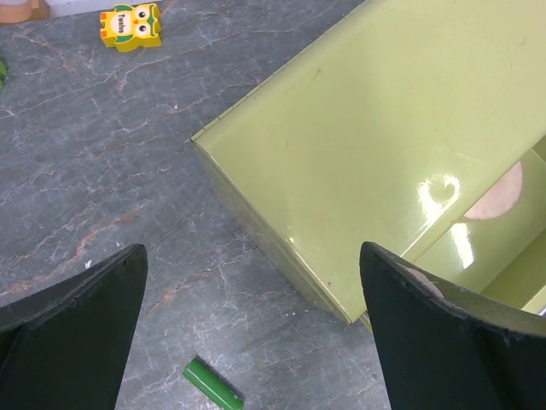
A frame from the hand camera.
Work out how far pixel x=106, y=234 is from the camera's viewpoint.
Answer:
about 15.8in
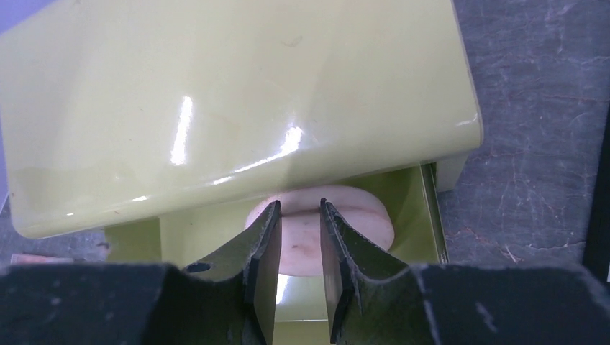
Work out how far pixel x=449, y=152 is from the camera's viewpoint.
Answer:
about 4.7in
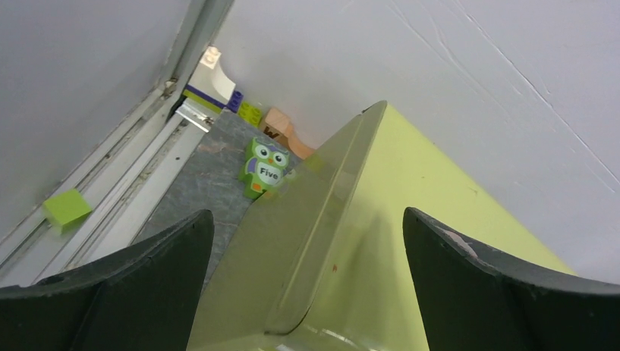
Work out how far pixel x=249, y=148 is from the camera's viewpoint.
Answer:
about 14.6in
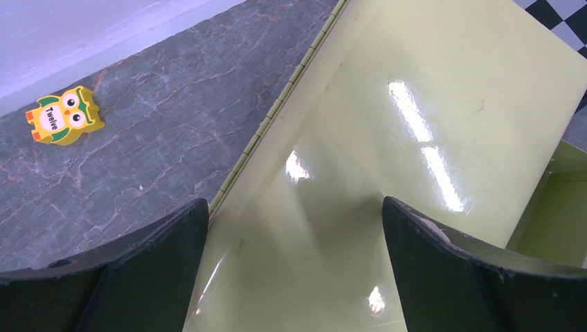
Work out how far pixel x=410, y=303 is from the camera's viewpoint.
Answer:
about 4.5in
